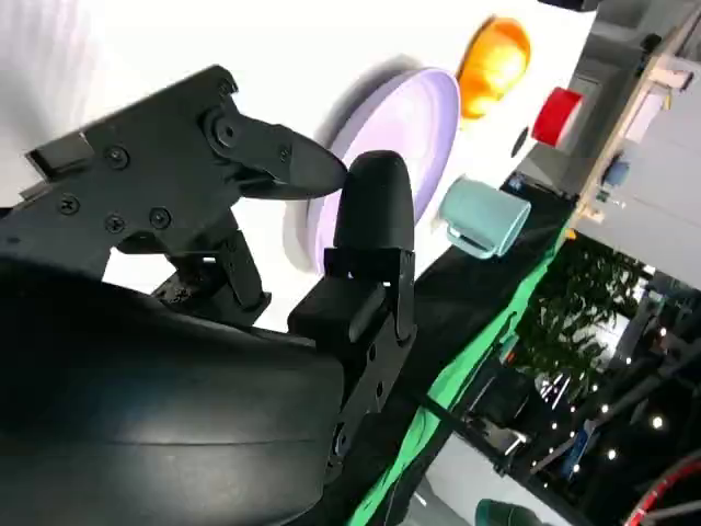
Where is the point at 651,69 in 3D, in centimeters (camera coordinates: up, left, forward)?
(78.0, -118.3, 167.4)

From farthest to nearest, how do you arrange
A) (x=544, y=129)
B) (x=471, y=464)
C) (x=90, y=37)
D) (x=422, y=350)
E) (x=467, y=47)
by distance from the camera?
(x=471, y=464) > (x=422, y=350) > (x=544, y=129) > (x=467, y=47) > (x=90, y=37)

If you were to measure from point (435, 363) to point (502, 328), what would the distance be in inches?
12.71

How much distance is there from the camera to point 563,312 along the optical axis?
4.31m

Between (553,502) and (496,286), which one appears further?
(496,286)

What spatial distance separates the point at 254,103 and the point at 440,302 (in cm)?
84.3

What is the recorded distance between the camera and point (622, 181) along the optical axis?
7.130ft

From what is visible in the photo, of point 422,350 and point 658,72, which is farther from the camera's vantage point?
point 658,72

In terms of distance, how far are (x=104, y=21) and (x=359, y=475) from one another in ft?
2.82

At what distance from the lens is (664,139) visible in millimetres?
2033

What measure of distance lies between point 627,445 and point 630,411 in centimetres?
37.1

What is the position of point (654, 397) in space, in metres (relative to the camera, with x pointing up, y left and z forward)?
(-1.428, -3.325, 4.651)

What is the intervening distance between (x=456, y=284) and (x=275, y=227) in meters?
0.80

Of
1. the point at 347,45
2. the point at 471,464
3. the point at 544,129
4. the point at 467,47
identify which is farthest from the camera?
the point at 471,464

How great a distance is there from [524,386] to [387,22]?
12.550 ft

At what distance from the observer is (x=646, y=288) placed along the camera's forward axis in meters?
4.39

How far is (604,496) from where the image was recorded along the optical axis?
4646 mm

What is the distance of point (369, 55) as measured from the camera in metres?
0.28

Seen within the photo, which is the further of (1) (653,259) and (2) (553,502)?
(1) (653,259)

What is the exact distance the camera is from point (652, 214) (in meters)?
2.35

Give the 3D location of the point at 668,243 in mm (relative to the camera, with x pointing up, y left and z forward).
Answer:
(133, -1817, 2428)

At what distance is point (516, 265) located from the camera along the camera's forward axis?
1.09m

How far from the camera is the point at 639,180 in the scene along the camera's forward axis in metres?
2.25
